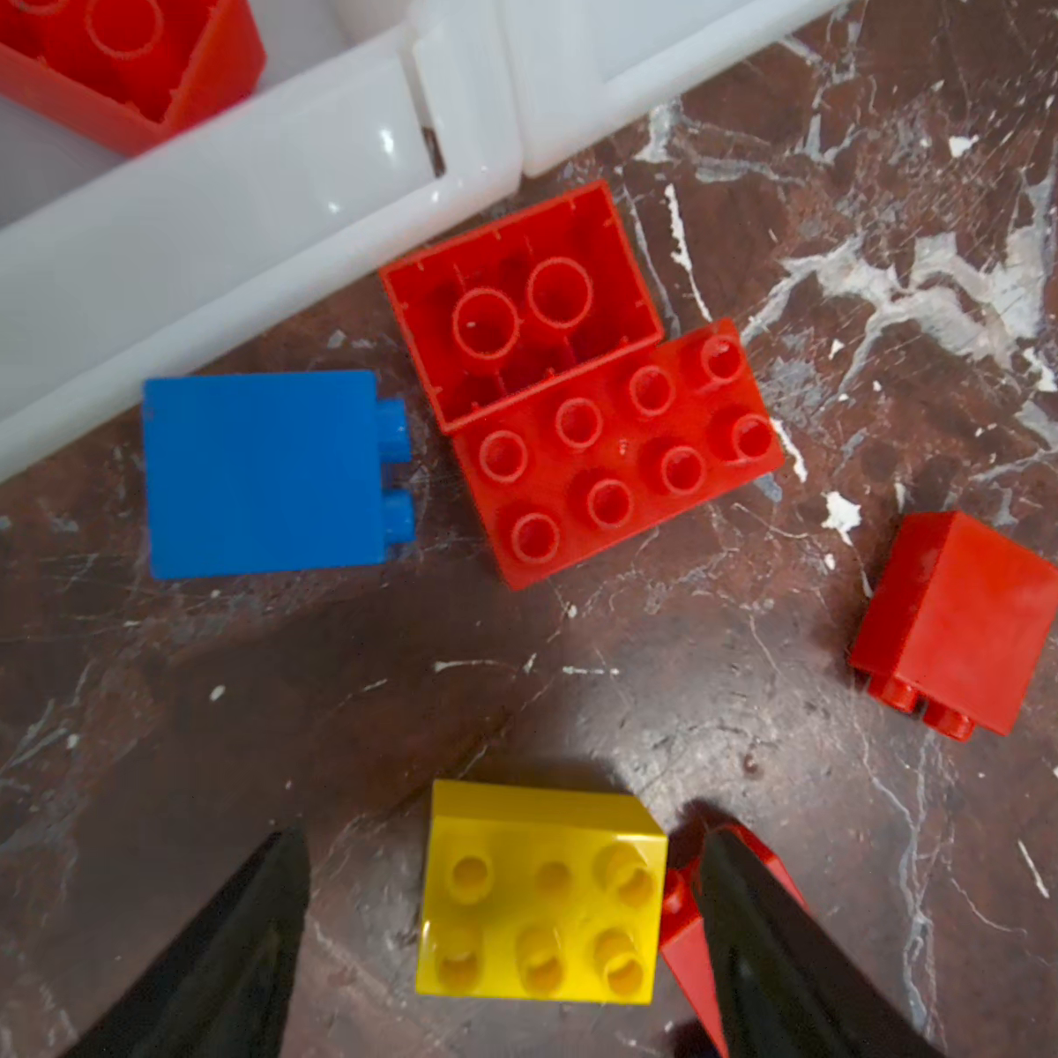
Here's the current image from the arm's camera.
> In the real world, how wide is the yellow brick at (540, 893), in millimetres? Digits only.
48
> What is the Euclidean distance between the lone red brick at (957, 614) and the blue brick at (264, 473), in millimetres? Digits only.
148
